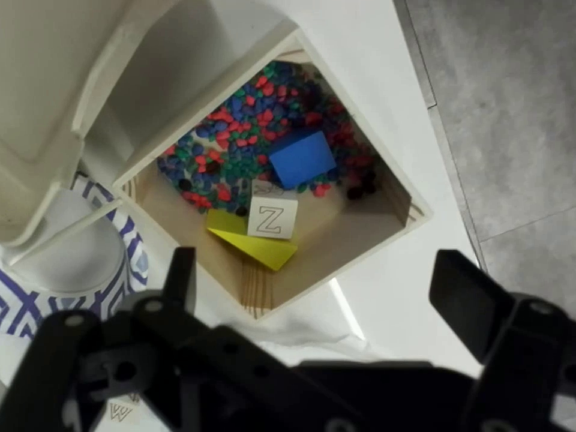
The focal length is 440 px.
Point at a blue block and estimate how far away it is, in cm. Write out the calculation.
Position in the image: (302, 159)
Opposite edges: (274, 172), (327, 142)
Apparent size = sqrt((327 - 274)^2 + (172 - 142)^2) = 61 px
True size ≈ 3.7 cm
Depth = focal length * true size / apparent size = 440 * 3.7 / 61 = 26.7 cm
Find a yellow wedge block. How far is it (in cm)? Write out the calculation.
Position in the image: (257, 243)
Opposite edges: (209, 210), (288, 260)
Apparent size = sqrt((288 - 209)^2 + (260 - 210)^2) = 93 px
True size ≈ 6.6 cm
Depth = focal length * true size / apparent size = 440 * 6.6 / 93 = 31.2 cm
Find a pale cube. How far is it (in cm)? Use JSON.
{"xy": [271, 218], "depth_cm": 28.7}
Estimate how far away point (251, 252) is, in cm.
30.4
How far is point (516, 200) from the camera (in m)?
1.16
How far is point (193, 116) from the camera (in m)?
0.23
